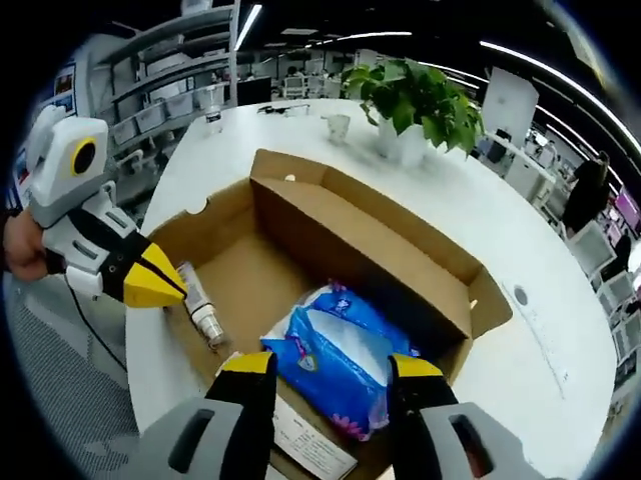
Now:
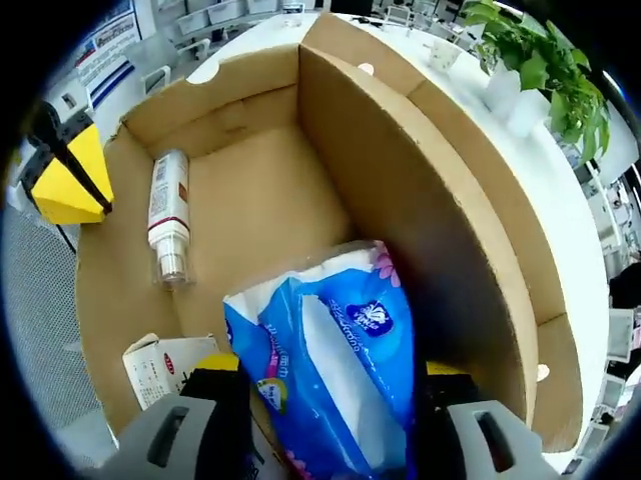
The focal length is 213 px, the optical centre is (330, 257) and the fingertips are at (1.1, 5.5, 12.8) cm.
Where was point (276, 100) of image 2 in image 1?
[243, 216]
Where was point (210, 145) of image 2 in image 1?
[207, 256]
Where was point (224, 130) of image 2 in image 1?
[214, 243]
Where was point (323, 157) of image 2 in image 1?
[281, 242]
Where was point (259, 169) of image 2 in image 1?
[245, 262]
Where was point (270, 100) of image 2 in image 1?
[239, 216]
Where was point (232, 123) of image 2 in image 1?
[219, 237]
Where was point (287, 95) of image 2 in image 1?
[249, 211]
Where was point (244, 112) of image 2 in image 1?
[225, 228]
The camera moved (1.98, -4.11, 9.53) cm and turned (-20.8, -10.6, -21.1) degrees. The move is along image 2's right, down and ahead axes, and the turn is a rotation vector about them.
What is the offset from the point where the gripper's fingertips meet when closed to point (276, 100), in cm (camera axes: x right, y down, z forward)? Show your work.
Match in image 1: (243, 216)
Lens distortion: too large to triangulate
Depth by eye ≈ 14.3 cm
Right of the camera ≈ -4.6 cm
Down from the camera ≈ -13.7 cm
Offset = (right, down, depth) - fingertips = (-4.6, -13.7, 14.3) - (1.1, 5.5, 12.8) = (-5.7, -19.2, 1.5) cm
Between the fingers? no
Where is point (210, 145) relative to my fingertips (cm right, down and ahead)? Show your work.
Match in image 1: (207, 256)
Lens distortion: too large to triangulate
Depth by eye ≈ 15.5 cm
Right of the camera ≈ -11.1 cm
Down from the camera ≈ -10.5 cm
Offset = (right, down, depth) - fingertips = (-11.1, -10.5, 15.5) - (1.1, 5.5, 12.8) = (-12.2, -16.0, 2.7) cm
Between the fingers? no
